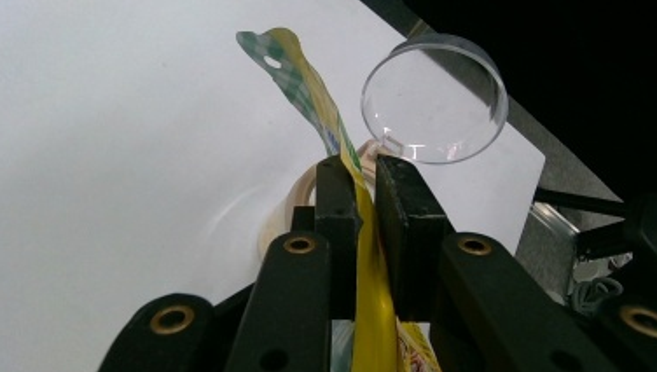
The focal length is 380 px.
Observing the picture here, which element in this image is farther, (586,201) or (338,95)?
(586,201)

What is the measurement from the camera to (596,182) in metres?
1.537

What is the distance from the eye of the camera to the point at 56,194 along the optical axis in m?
0.257

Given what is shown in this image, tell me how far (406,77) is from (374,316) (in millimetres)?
155

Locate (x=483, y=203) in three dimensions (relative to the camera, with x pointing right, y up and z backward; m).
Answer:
(0.163, -0.018, -0.401)

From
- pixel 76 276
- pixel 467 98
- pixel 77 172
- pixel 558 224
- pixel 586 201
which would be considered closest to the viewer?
pixel 467 98

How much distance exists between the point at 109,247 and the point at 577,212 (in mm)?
1629

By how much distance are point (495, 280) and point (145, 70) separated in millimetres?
329

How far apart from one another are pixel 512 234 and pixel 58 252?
402mm

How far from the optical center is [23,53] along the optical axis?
0.282m

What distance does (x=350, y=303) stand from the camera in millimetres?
81

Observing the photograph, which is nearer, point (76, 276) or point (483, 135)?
point (483, 135)

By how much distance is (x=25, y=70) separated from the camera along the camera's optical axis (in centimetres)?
27.8

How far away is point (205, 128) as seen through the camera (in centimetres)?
31.6

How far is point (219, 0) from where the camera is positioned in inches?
14.56

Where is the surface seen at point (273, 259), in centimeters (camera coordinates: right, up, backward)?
(-1.0, -1.3, -6.9)

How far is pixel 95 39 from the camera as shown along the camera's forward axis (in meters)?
0.307

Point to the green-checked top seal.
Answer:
(292, 70)
